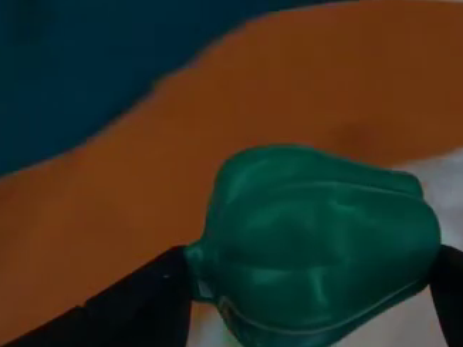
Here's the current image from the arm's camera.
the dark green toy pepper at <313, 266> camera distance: 8.6 cm
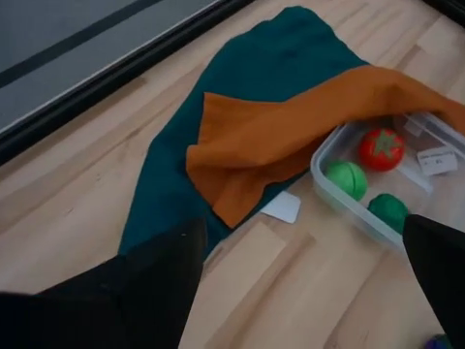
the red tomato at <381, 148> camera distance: 37.5 cm
